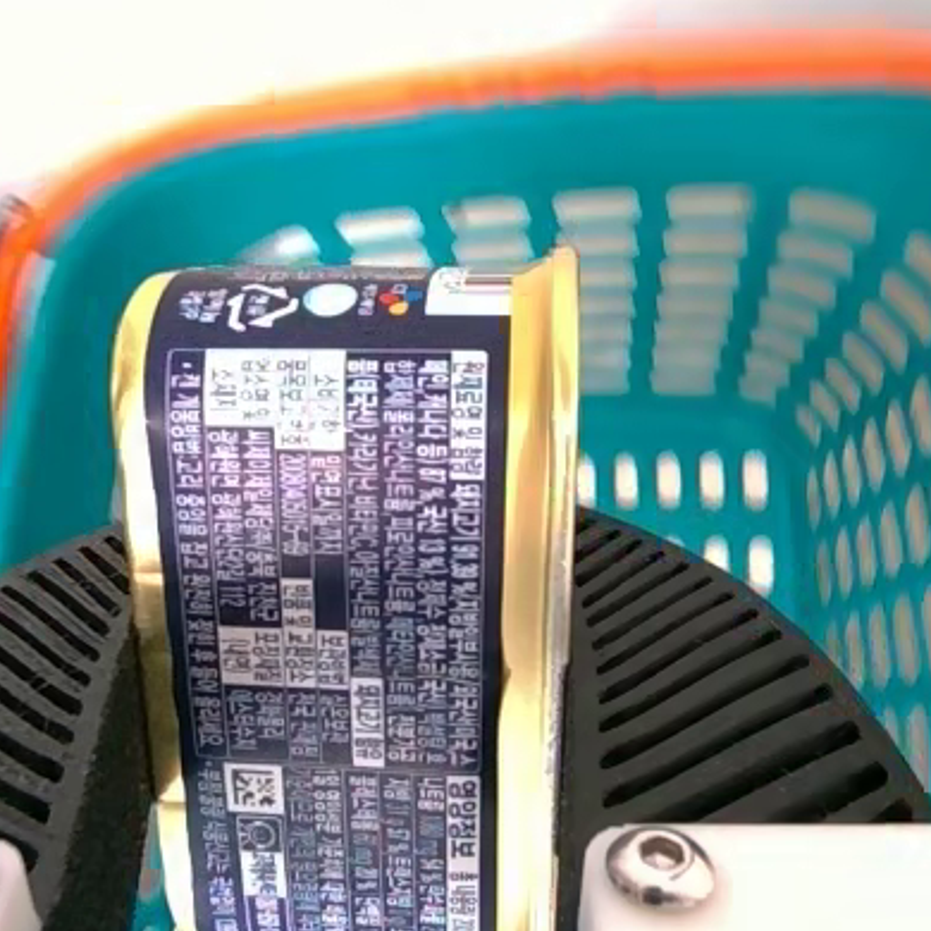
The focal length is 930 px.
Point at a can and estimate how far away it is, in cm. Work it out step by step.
Location: (344, 440)
Edge pixels: (137, 627), (566, 627)
Span in the image = 566 - 137 = 429 px
True span ≈ 4.8 cm
Depth = focal length * true span / span in the image = 930 * 4.8 / 429 = 10.4 cm
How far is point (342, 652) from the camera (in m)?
0.10
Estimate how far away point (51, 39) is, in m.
0.41
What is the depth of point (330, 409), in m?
0.10
